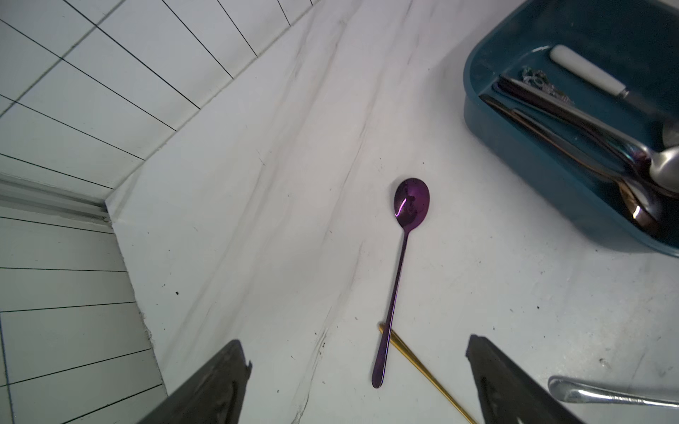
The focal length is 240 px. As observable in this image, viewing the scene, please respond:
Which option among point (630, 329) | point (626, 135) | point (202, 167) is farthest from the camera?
point (202, 167)

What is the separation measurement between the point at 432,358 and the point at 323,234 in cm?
17.0

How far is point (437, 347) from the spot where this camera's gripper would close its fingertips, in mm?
187

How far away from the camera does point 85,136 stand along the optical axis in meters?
0.35

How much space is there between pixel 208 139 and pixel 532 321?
474 mm

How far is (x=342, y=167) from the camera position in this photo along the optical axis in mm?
310

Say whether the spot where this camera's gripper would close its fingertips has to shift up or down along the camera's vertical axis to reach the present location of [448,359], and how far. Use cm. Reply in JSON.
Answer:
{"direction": "down", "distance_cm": 8.6}

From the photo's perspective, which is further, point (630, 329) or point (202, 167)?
point (202, 167)

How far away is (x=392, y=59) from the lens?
331 mm

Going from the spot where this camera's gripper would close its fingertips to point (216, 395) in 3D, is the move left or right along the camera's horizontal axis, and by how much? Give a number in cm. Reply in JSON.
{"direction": "left", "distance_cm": 4.3}

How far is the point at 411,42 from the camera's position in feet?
1.08

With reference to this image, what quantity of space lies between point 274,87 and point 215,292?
29.3 centimetres

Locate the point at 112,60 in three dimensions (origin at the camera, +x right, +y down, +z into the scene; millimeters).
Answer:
(-317, -190, 317)

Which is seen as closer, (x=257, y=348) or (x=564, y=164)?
(x=564, y=164)

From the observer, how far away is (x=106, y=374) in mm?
302

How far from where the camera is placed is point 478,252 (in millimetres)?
252

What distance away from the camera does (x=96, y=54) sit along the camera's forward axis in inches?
11.98

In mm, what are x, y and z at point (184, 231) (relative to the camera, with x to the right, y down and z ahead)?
(-243, 27, 347)

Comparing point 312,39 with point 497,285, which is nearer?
point 497,285

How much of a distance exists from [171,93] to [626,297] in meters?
0.61

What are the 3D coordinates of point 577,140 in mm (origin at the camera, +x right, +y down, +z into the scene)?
(239, -71, 249)

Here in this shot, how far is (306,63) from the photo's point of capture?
14.43 inches

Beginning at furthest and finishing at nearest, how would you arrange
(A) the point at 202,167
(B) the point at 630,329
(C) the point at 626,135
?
(A) the point at 202,167 → (C) the point at 626,135 → (B) the point at 630,329

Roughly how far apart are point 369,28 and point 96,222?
0.54 metres

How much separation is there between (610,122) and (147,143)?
2.102 feet

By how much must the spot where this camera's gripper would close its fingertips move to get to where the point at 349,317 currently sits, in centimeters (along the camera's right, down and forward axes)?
(-0.1, 5.9, 17.1)

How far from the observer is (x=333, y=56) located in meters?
0.36
